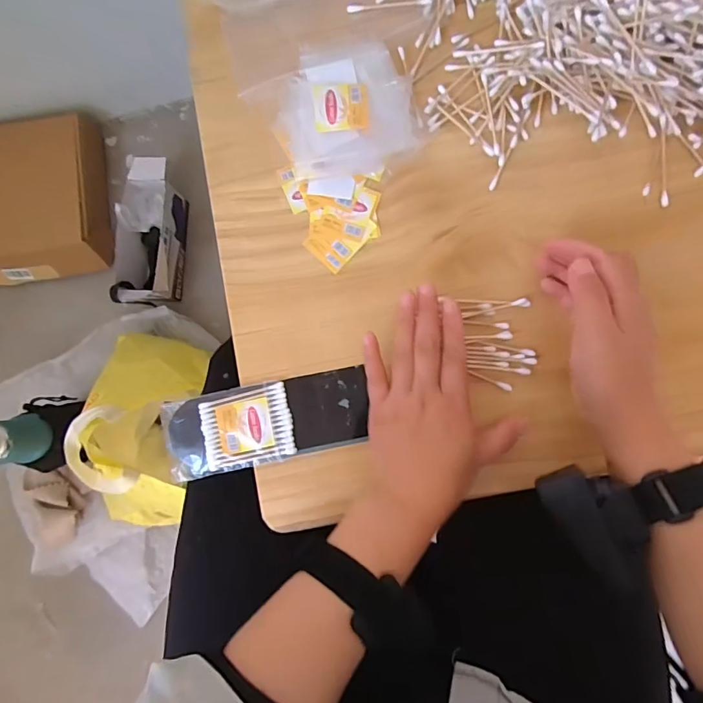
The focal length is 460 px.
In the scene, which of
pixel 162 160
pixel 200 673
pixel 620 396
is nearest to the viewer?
pixel 200 673

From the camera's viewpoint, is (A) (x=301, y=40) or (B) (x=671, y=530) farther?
(A) (x=301, y=40)

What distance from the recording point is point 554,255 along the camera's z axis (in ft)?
1.086

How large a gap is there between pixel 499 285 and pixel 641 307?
102mm

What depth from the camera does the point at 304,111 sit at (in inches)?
14.90

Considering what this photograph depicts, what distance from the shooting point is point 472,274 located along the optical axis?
14.59 inches

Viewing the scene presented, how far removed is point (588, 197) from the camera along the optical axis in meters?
0.372

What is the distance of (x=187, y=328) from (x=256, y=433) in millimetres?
614

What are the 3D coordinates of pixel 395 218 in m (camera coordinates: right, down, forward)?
(0.037, -0.110, 0.380)

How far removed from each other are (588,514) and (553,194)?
0.248 meters

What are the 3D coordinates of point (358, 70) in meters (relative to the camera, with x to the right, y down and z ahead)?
(0.006, -0.233, 0.379)

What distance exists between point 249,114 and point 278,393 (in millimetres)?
245

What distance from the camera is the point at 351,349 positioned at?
37.4cm

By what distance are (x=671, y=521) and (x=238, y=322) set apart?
0.324 meters

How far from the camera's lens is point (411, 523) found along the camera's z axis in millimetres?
281

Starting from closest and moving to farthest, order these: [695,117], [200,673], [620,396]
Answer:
1. [200,673]
2. [620,396]
3. [695,117]

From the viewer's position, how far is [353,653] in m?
0.255

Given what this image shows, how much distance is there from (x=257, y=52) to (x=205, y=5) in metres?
0.054

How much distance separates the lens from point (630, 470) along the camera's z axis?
27.1 centimetres

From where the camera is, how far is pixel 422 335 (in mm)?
331

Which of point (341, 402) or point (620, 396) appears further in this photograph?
point (341, 402)

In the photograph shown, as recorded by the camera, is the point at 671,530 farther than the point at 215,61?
No

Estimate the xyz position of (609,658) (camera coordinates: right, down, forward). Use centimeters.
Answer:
(18.6, 22.1, 32.9)
